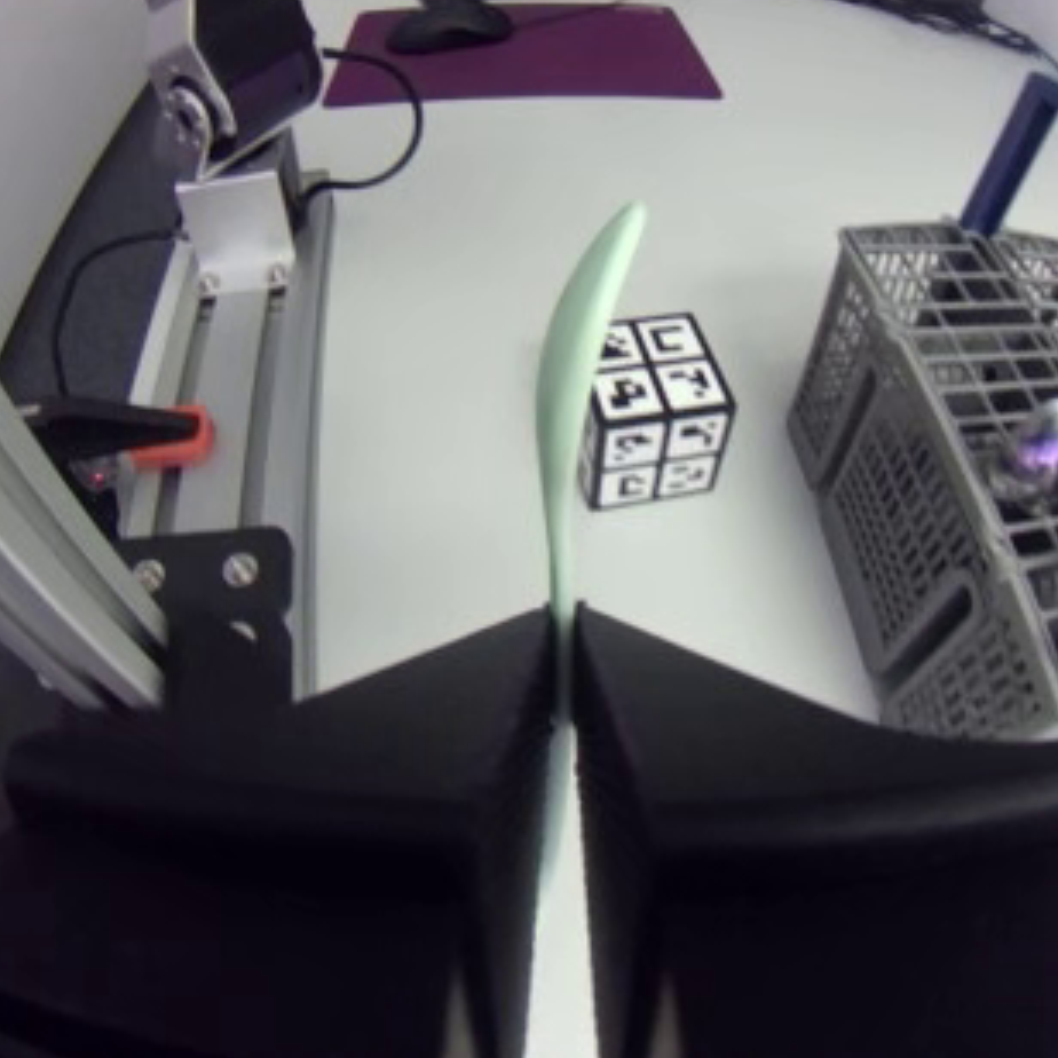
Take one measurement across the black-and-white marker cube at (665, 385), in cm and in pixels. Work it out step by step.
Real span: about 8.5 cm
Edge pixels: (645, 498), (679, 312)
Apparent span = sqrt((679 - 645)^2 + (498 - 312)^2) = 189 px
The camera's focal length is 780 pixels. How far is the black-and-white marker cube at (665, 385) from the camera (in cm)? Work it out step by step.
Depth = focal length * real span / apparent span = 780 * 8.5 / 189 = 35.1 cm
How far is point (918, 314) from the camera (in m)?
0.293
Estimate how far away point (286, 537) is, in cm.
28.6
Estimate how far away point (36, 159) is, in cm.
151.7
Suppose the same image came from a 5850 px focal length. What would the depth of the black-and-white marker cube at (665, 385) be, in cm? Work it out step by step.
Depth = focal length * real span / apparent span = 5850 * 8.5 / 189 = 263.1 cm
